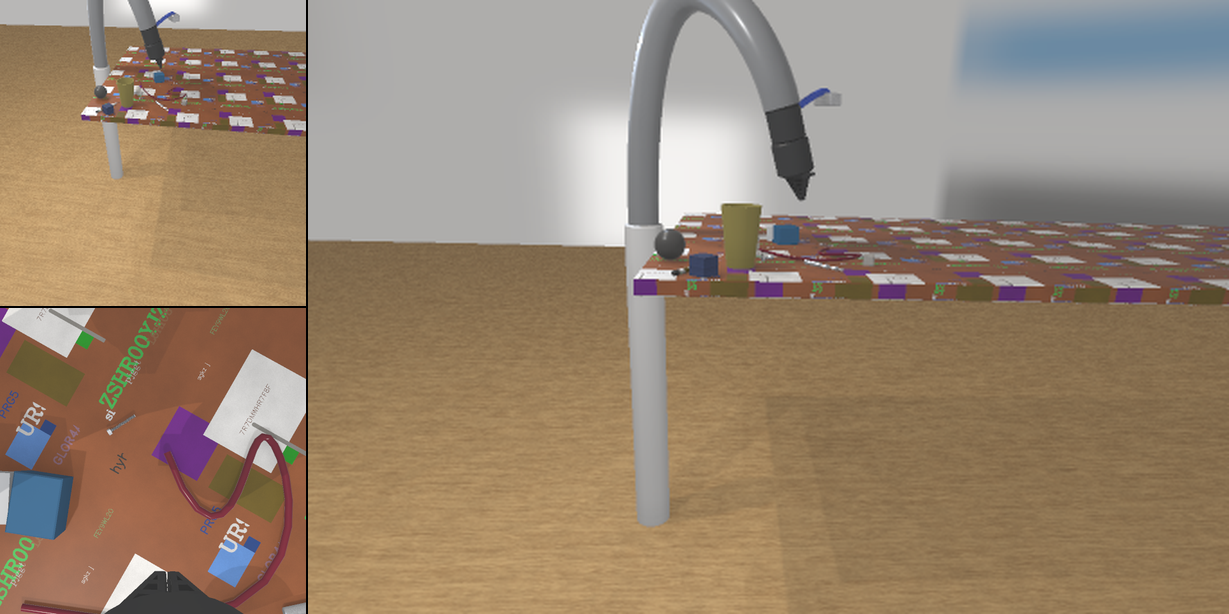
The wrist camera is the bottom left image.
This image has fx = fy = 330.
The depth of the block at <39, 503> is 24cm.
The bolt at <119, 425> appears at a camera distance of 28cm.
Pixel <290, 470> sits 29cm from the camera.
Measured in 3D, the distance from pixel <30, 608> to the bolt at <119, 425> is 17cm.
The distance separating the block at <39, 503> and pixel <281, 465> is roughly 20cm.
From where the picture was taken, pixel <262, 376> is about 29cm away.
